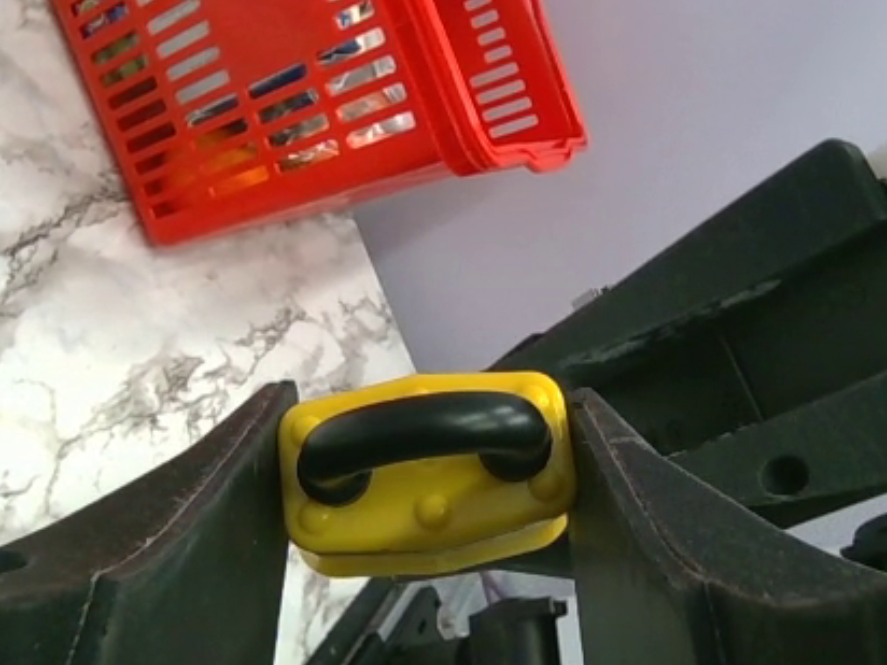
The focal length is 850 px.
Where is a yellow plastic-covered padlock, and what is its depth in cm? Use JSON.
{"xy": [425, 470], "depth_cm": 12.8}
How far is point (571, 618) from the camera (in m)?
0.602
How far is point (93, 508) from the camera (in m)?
0.092
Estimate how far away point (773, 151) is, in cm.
72.8
